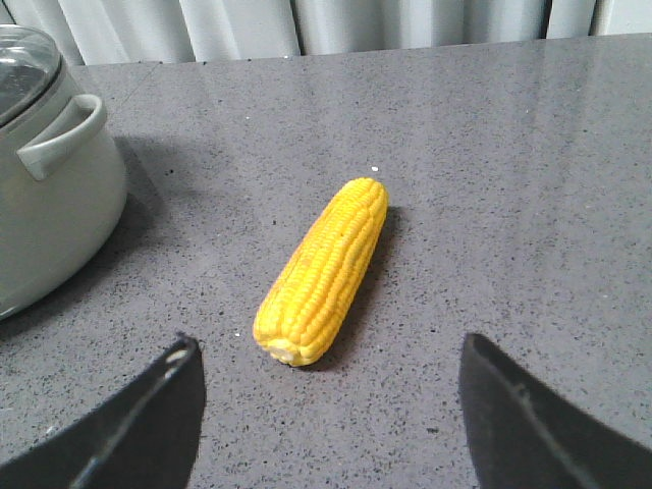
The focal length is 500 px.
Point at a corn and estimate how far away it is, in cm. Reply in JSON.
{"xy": [307, 305], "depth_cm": 29.5}
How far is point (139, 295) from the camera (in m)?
0.383
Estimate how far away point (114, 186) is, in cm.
41.8
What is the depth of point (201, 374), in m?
0.106
